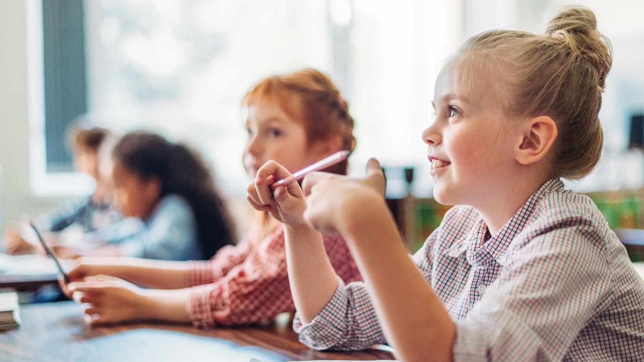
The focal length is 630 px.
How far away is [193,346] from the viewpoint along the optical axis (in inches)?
42.0

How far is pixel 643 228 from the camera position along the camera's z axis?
293 centimetres

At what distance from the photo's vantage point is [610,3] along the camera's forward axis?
4.01 metres

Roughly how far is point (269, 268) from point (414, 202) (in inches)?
73.8

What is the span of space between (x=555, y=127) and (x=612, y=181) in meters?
3.13

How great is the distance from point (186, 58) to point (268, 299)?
3.35 metres

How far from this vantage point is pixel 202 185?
243 cm

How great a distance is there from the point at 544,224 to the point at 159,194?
1.87 m

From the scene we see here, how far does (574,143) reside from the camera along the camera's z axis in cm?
89

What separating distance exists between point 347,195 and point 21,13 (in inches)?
150

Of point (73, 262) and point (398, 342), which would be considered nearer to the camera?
point (398, 342)

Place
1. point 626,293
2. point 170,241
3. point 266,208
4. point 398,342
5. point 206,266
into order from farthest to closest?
1. point 170,241
2. point 206,266
3. point 266,208
4. point 626,293
5. point 398,342

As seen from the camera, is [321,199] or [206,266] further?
[206,266]

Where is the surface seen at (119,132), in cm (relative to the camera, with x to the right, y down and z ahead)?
(-123, -30, 384)

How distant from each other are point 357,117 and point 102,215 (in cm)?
202

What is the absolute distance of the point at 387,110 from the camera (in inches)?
182

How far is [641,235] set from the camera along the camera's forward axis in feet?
8.14

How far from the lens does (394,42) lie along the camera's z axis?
4.61 m

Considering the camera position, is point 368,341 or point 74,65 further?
point 74,65

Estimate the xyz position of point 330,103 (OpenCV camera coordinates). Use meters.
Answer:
(0.02, -0.17, 1.41)

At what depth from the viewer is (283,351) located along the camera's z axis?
1.03 m

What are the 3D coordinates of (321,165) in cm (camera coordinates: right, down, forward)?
(0, -2, 82)

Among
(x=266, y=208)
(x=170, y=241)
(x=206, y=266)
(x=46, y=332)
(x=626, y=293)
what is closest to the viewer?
(x=626, y=293)
